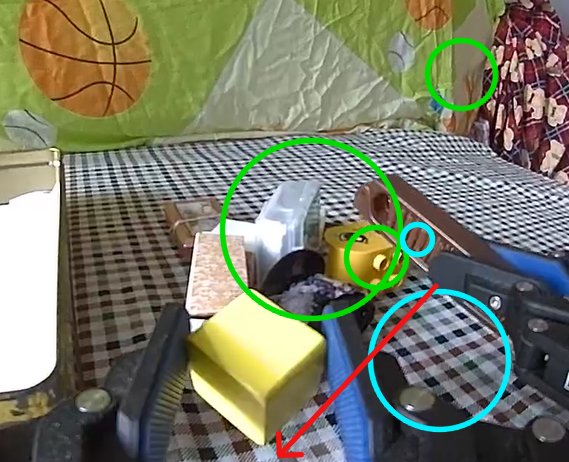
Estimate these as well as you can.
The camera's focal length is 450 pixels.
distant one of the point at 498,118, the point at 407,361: The point at 498,118
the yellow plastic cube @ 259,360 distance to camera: 106 millimetres
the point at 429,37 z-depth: 683 millimetres
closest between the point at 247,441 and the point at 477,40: The point at 247,441
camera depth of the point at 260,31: 533 millimetres
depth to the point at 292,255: 215 millimetres
